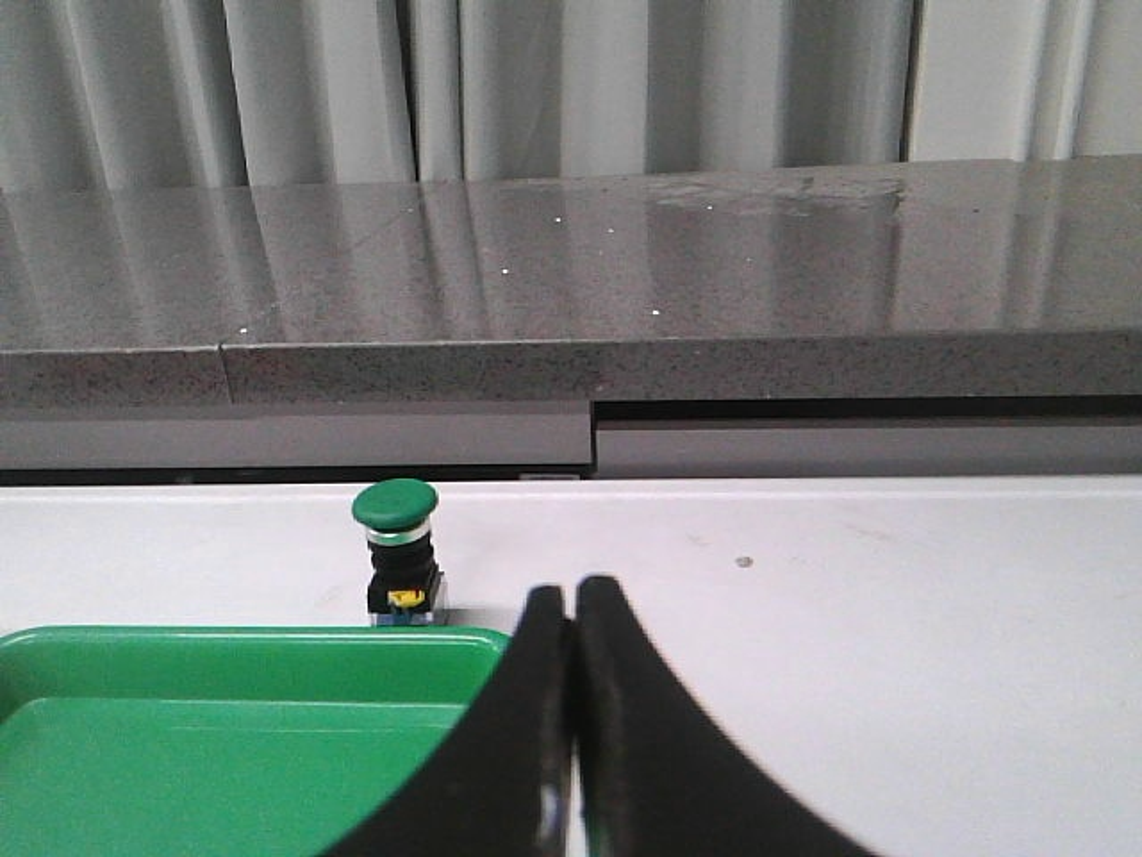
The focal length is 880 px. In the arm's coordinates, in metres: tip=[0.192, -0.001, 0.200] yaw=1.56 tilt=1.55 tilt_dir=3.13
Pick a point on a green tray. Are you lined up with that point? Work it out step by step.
Green tray: pixel (231, 732)
Spot straight below the gripper: below the image
Offset right in the image ≈ -0.154 m
Offset up in the image ≈ 0.200 m
Image right, in the arm's axes = (cos(yaw), sin(yaw)) = (cos(1.56), sin(1.56)) = (0.011, 1.000)
Image up, in the arm's axes = (-sin(yaw), cos(yaw)) = (-1.000, 0.011)
Move = offset right × image right + offset up × image up = -0.154 × (0.011, 1.000) + 0.200 × (-1.000, 0.011) = (-0.202, -0.152) m
Target = tip + move = (0.192, -0.001) + (-0.202, -0.152) = (-0.010, -0.153) m
Length of the move = √((-0.202)² + (-0.152)²) = 0.253 m
Lined up (within 0.02 m)? 0.253 ≥ 0.02, so no
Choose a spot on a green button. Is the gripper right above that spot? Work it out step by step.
Green button: pixel (395, 552)
Spot straight below the gripper: below the image
Offset right in the image ≈ -0.087 m
Offset up in the image ≈ 0.245 m
Image right, in the arm's axes = (cos(yaw), sin(yaw)) = (cos(1.56), sin(1.56)) = (0.011, 1.000)
Image up, in the arm's axes = (-sin(yaw), cos(yaw)) = (-1.000, 0.011)
Move = offset right × image right + offset up × image up = -0.087 × (0.011, 1.000) + 0.245 × (-1.000, 0.011) = (-0.246, -0.084) m
Target = tip + move = (0.192, -0.001) + (-0.246, -0.084) = (-0.054, -0.085) m
Length of the move = √((-0.246)² + (-0.084)²) = 0.260 m
Lined up (within 0.02 m)? 0.260 ≥ 0.02, so no
